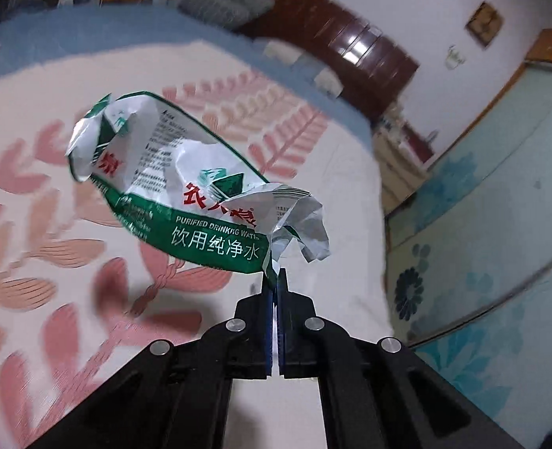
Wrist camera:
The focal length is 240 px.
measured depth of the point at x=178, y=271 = 20.4 centimetres
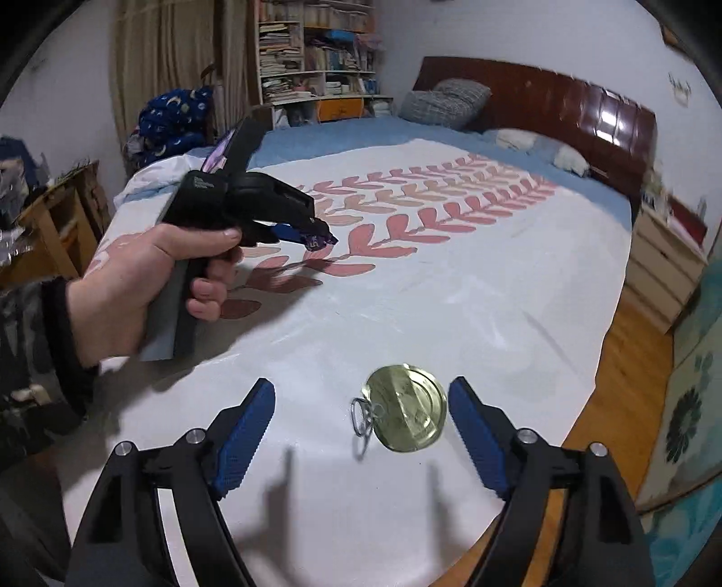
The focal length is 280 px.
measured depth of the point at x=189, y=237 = 15.4 centimetres
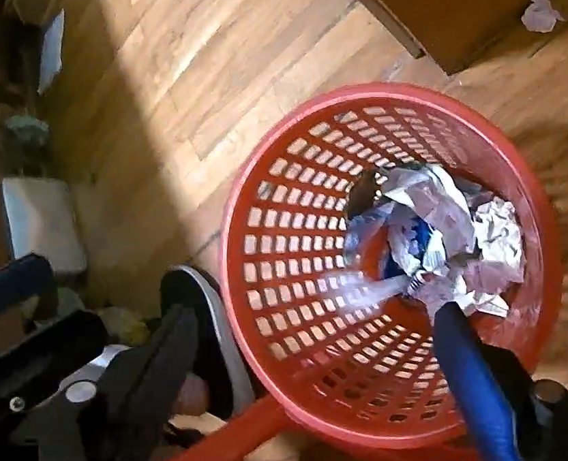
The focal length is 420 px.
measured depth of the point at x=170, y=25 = 77.4 centimetres
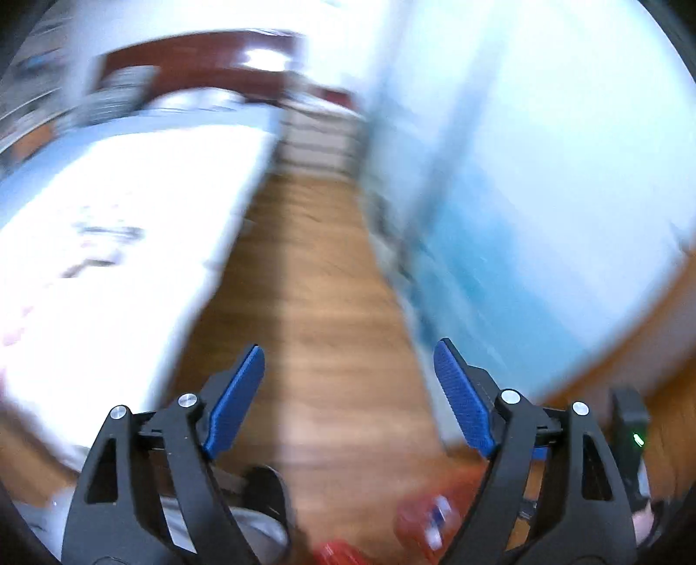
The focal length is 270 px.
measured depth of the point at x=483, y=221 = 62.1 centimetres
